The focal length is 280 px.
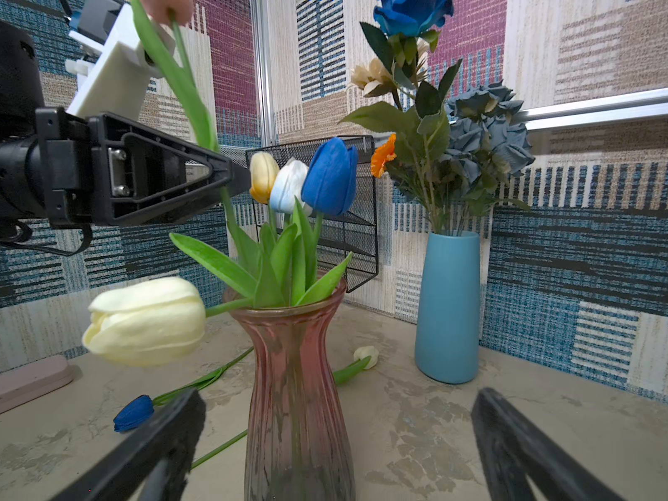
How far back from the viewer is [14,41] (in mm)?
198

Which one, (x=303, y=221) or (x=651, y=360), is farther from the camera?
(x=651, y=360)

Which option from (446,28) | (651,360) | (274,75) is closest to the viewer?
(651,360)

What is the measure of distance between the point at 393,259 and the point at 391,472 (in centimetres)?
43.7

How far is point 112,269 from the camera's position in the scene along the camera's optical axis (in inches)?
25.25

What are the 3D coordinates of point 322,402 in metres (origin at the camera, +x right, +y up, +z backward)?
(-0.009, -0.114, -0.228)

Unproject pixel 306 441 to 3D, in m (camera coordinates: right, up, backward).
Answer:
(-0.022, -0.139, -0.221)

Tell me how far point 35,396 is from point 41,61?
21.57 inches

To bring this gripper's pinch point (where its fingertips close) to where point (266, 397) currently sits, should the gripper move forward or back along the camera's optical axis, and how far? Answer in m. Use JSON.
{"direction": "forward", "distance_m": 0.124}

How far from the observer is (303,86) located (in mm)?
762

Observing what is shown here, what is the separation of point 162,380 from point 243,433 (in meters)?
0.201

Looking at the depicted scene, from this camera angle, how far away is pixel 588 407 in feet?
1.268

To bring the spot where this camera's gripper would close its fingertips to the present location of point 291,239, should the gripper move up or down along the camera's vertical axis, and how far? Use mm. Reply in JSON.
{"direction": "up", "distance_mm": 57}

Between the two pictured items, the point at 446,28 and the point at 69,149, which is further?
the point at 446,28

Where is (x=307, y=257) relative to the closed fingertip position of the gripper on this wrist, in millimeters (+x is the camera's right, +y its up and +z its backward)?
(-19, 44, -109)

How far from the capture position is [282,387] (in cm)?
21.2

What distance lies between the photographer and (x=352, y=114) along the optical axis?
0.328 metres

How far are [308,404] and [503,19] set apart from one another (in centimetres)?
60.2

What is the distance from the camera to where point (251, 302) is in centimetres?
19.4

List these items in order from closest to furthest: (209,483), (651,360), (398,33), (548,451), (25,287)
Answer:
(548,451), (398,33), (209,483), (651,360), (25,287)

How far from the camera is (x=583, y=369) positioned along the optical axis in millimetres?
474

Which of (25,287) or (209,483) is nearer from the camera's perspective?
(209,483)

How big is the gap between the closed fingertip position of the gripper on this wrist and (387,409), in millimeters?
352

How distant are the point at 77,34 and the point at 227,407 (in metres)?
0.416

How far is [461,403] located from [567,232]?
1.038 ft

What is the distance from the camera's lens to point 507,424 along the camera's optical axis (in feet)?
0.254

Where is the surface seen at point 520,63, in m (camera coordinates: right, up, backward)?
(0.307, 0.287, -0.454)
